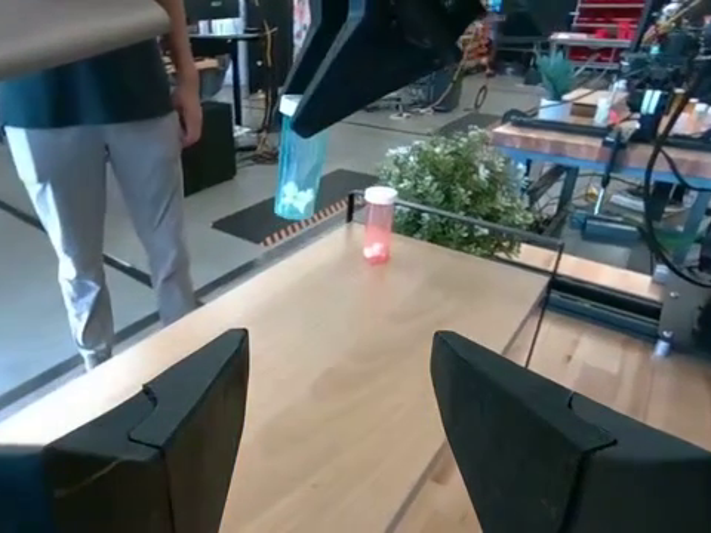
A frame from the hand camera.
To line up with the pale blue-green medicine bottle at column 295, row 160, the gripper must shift left.
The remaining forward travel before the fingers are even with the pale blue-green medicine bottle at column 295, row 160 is 146 millimeters.
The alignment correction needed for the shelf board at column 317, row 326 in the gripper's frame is 2 millimeters to the left and 96 millimeters down.
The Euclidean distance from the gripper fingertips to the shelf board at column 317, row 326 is 227 millimeters.
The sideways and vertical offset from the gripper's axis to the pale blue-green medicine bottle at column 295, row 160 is 15 millimeters to the left and 25 millimeters up.
